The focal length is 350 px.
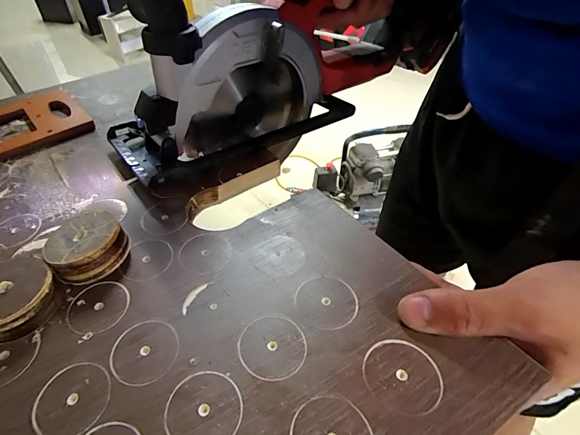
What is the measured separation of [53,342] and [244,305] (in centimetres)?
10.5

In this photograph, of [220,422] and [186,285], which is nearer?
[220,422]

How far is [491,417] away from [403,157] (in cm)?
41.1

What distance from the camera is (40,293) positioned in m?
0.176

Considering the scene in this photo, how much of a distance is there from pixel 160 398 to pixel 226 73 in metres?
0.229

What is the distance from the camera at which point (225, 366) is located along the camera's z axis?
170 mm

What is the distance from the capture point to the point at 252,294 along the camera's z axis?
203 mm

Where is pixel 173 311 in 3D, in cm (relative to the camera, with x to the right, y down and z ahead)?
(-6.6, 5.3, 19.2)

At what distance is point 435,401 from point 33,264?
222 millimetres

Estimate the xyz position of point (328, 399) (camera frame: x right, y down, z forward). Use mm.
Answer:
(17, 83, 162)

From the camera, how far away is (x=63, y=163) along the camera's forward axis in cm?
29.9

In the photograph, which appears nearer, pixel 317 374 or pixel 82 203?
pixel 317 374

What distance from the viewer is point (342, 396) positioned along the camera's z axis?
164 millimetres

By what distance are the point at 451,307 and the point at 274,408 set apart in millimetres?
97

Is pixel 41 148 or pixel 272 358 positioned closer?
pixel 272 358

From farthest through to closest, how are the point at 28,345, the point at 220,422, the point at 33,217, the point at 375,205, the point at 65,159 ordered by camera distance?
the point at 375,205, the point at 65,159, the point at 33,217, the point at 28,345, the point at 220,422

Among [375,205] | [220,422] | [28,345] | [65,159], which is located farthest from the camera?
[375,205]

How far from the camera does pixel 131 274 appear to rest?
0.689 ft

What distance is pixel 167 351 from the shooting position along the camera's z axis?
6.88 inches

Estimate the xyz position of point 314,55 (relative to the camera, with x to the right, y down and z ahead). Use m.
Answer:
(0.022, -0.149, 0.326)

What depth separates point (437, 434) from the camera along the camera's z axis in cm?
15.4

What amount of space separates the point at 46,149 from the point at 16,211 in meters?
0.090

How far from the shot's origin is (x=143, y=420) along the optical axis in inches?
5.96
